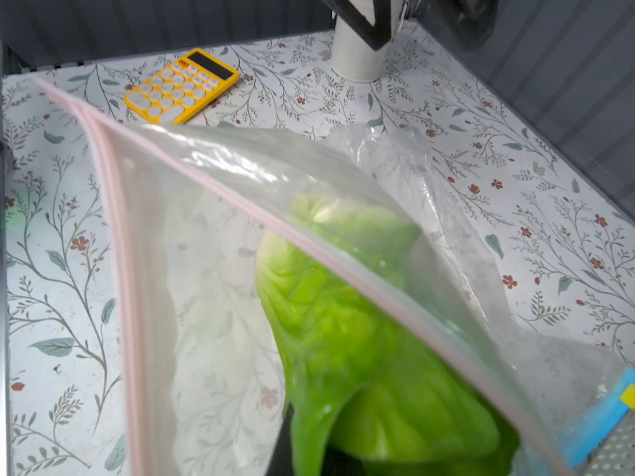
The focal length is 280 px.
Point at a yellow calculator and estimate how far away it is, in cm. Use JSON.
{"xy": [173, 95], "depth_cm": 37.5}
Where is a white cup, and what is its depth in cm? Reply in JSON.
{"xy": [357, 63], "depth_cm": 43.7}
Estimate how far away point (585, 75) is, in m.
0.412
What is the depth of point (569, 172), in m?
0.425
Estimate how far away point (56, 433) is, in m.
0.210
